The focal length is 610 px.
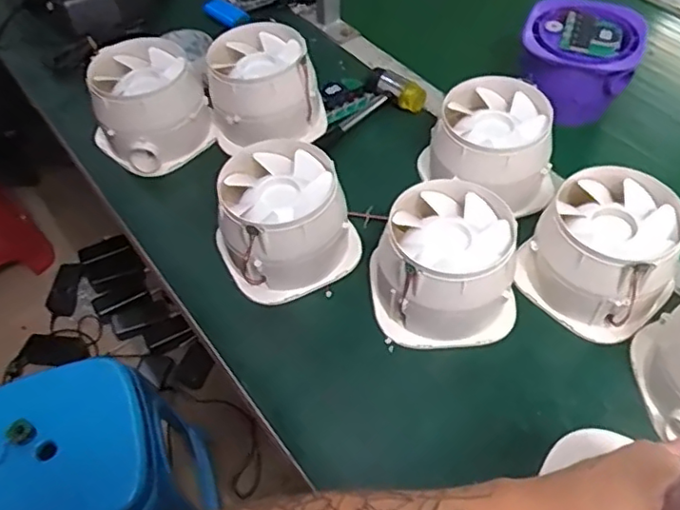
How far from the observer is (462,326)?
0.570 m

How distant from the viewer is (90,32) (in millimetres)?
850

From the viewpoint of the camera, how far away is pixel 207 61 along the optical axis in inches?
27.30

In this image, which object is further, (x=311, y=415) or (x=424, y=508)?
(x=311, y=415)

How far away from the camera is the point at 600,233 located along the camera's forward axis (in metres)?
0.554

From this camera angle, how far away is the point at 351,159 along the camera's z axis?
0.710 meters

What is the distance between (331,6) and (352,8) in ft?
1.109

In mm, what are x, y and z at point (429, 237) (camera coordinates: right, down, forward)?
(82, -16, 555)

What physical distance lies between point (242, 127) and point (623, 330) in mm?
455

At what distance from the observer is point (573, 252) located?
532 millimetres

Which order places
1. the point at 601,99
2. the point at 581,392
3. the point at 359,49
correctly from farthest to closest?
the point at 359,49 → the point at 601,99 → the point at 581,392

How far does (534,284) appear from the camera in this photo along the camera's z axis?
1.978 feet

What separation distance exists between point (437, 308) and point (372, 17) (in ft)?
2.663

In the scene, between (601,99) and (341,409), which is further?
(601,99)

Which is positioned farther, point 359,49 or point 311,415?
point 359,49

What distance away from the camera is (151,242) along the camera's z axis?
71.2cm

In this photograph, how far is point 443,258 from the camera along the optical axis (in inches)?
21.34

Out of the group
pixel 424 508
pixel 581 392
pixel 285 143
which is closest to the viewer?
pixel 424 508

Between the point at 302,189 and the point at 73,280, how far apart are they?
3.631ft

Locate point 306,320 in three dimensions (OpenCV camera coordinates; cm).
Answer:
(-3.2, 6.4, 59.4)

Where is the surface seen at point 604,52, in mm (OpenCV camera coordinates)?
(302, -231, 692)

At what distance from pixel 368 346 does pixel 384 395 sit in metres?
0.049

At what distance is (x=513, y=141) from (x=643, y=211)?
141mm
